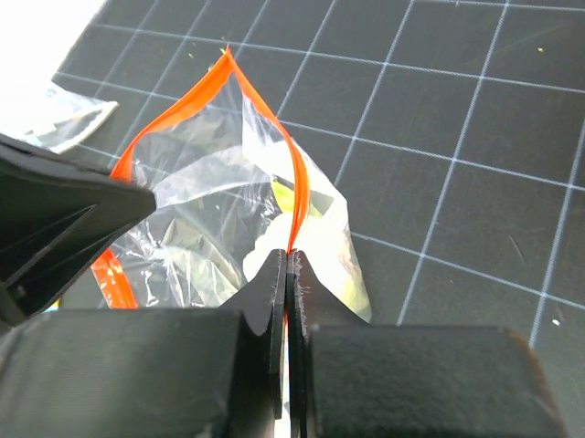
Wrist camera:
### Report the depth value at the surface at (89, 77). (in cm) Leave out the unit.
56.9

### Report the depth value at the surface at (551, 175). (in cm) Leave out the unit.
33.6

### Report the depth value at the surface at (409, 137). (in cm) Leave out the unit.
38.9

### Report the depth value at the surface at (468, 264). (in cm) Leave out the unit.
32.9

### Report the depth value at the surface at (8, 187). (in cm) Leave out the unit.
11.8

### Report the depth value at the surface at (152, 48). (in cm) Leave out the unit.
55.2

